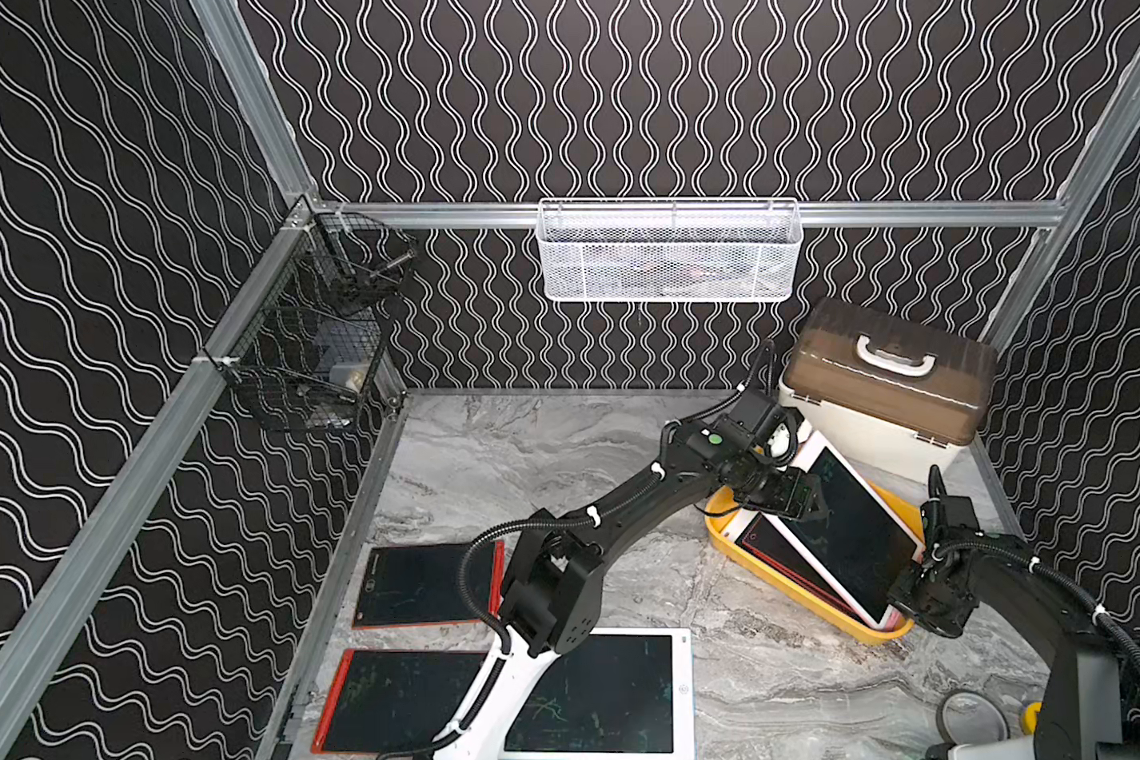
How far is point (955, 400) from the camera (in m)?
0.93
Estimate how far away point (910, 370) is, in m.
0.96
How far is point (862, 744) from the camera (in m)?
0.82
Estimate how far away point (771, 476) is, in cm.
78.8
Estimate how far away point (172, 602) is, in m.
0.69
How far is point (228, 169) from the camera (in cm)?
78.1
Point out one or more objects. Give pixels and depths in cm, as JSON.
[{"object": "blue white writing tablet", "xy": [630, 696], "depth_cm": 85.5}, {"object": "adhesive tape roll", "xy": [964, 715], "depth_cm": 83.5}]
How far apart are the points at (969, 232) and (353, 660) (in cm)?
118.9
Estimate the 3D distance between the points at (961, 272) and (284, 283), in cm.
108.7
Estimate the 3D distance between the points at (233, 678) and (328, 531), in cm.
29.2
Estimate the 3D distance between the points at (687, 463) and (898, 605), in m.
0.39
